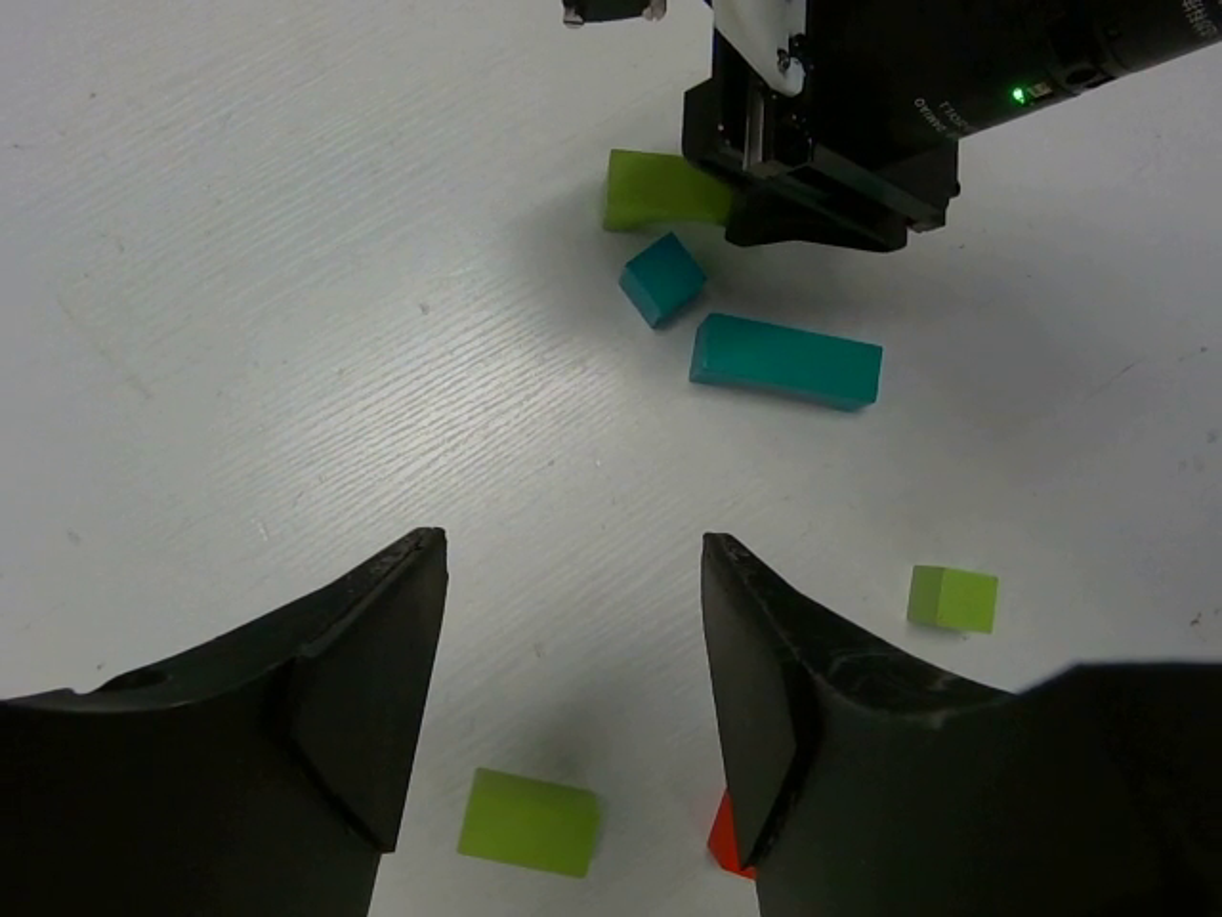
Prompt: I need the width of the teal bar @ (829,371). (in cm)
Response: 2.7 centimetres.

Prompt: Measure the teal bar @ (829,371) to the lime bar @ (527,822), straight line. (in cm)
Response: 21.4 centimetres.

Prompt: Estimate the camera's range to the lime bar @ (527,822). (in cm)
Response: 28.3 centimetres.

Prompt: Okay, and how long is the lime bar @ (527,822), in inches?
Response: 2.0 inches.

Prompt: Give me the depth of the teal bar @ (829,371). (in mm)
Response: 309 millimetres.

